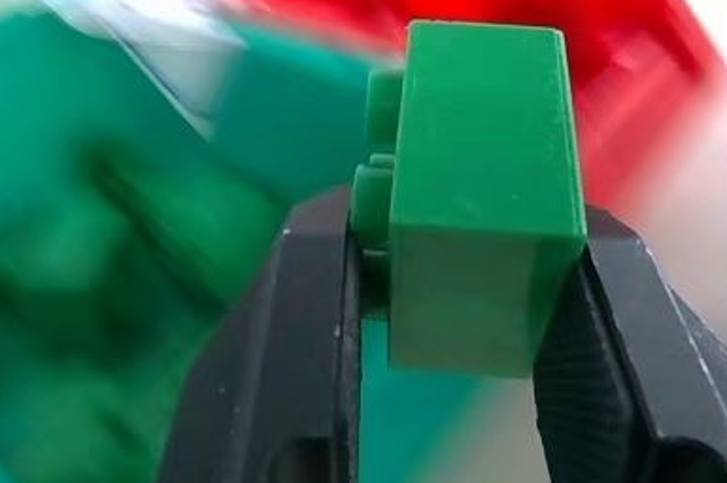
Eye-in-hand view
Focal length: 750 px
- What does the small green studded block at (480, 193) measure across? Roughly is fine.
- roughly 25 millimetres
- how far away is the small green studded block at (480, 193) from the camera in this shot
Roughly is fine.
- roughly 76 millimetres
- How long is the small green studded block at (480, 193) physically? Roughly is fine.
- roughly 43 millimetres
